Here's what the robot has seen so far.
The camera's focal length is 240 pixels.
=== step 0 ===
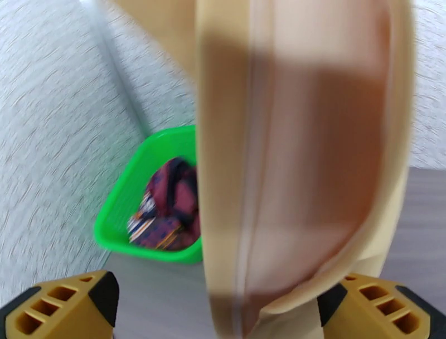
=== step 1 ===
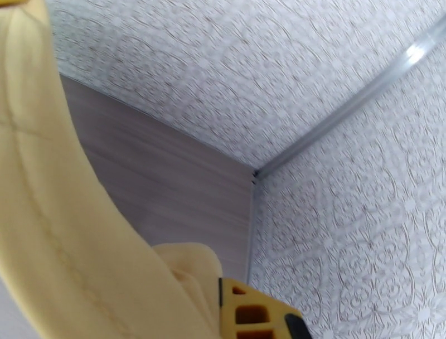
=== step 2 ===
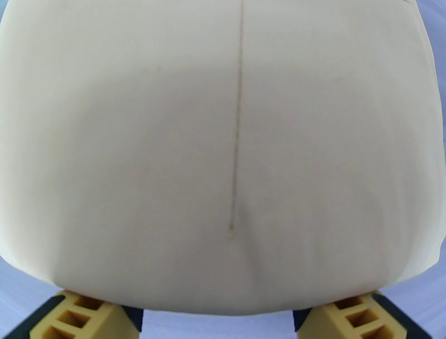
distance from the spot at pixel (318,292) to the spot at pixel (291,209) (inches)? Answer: 1.2 inches
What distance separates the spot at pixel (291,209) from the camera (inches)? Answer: 2.5 inches
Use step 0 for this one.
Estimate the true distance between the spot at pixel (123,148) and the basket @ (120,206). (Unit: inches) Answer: 7.7 inches
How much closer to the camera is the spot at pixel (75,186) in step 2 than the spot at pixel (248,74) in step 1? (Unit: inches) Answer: 18.3 inches
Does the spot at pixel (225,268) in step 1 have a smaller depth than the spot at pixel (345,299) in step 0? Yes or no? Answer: No
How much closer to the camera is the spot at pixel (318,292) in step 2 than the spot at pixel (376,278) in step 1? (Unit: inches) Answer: 10.3 inches
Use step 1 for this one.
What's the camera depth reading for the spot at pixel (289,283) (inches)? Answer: 19.6 inches
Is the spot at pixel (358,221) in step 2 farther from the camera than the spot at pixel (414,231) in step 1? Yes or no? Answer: No
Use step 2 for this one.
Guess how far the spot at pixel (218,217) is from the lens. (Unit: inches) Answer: 2.5 inches
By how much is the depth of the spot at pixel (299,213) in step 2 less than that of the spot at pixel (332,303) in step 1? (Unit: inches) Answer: 12.3 inches
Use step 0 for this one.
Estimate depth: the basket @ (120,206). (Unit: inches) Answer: 19.4 inches
